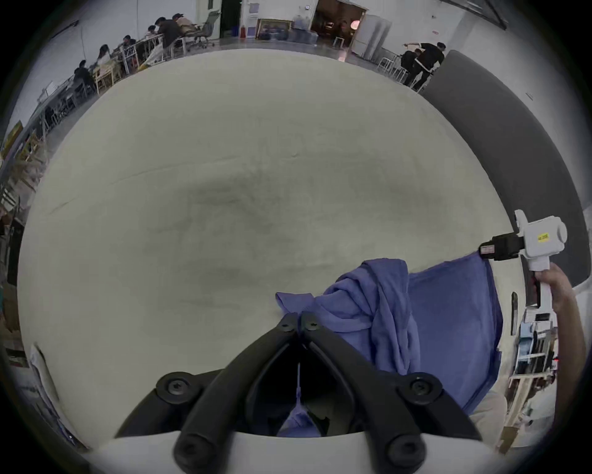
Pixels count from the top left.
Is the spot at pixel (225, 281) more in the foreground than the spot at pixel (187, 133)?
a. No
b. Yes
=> b
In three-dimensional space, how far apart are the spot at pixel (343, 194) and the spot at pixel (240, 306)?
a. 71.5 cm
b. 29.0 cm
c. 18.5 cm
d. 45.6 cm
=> c
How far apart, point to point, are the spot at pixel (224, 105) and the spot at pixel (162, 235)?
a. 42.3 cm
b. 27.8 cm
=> b
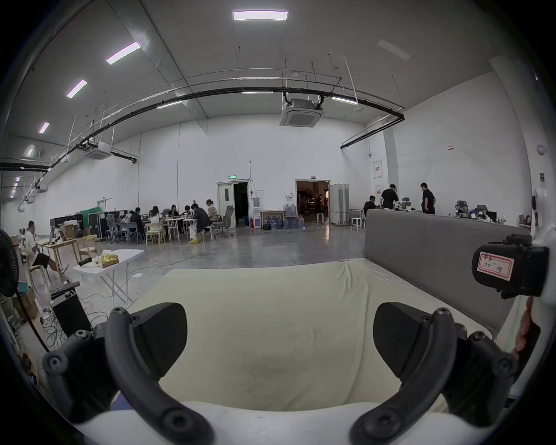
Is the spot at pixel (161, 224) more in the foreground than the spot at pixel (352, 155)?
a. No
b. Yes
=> b
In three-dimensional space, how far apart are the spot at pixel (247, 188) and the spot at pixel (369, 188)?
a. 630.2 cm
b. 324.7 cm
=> a
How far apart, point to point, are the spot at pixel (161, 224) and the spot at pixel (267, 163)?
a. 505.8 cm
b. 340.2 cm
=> a
